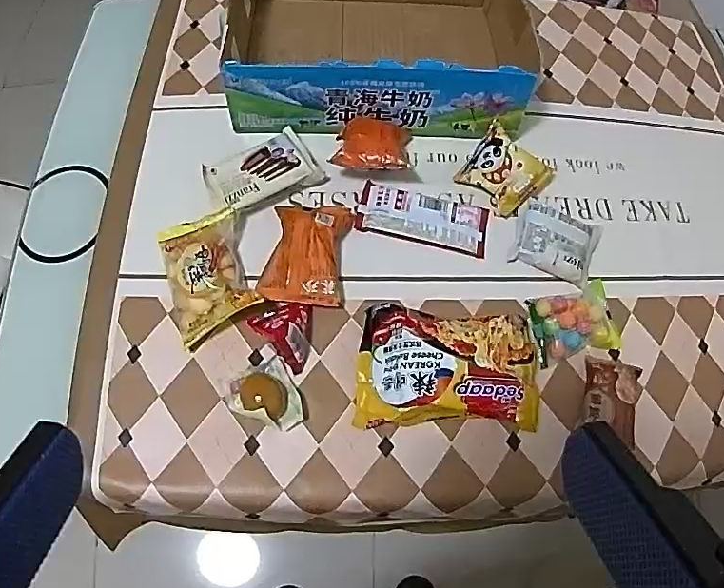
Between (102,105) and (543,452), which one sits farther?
(102,105)

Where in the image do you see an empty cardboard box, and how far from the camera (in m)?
(383, 18), 0.699 m

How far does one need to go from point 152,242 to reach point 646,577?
55.5cm

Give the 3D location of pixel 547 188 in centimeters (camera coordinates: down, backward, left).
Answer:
(-11.3, -61.5, -20.5)

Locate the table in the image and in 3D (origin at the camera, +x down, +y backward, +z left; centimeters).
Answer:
(697,370), at (8.5, -54.0, -35.4)

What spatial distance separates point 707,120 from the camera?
682 mm

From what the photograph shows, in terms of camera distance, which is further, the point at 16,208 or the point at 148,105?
the point at 16,208

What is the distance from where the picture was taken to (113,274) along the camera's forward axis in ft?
1.790

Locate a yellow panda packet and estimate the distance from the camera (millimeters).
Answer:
(502, 167), 590 millimeters

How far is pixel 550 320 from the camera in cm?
53.5

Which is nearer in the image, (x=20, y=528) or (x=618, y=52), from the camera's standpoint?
(x=20, y=528)

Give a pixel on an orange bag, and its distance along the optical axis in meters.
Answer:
(302, 256), 0.540 meters

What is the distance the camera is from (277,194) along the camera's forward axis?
0.590 meters

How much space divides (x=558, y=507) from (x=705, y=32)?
0.763m

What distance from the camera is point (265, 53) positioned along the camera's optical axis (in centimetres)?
66.3

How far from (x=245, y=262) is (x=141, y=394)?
162 mm

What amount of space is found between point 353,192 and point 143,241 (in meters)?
0.222

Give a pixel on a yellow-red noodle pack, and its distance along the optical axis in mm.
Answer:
(445,370), 489 mm

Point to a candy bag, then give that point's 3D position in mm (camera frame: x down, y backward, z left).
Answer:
[571, 324], at (31, -530, -198)

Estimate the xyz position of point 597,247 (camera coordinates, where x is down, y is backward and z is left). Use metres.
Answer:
(-0.046, -0.590, -0.253)

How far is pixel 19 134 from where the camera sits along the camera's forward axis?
1.430 metres

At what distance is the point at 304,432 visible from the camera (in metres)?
0.499

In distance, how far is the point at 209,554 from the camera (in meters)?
1.075
